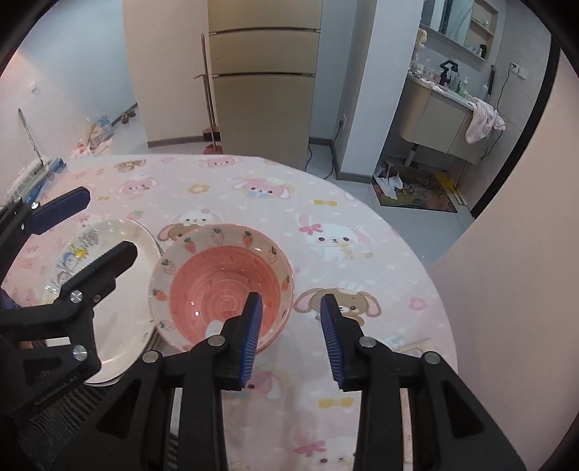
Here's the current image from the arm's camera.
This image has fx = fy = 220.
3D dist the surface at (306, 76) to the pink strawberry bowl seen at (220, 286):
41.1 inches
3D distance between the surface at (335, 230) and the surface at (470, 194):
74.9 inches
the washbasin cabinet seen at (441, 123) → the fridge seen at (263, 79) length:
41.5 inches
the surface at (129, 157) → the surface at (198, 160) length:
7.9 inches
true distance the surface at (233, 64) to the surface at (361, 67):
26.0 inches
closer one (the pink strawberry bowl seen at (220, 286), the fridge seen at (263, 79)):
the pink strawberry bowl
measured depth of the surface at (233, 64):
31.0 inches
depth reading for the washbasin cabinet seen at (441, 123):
38.2 inches
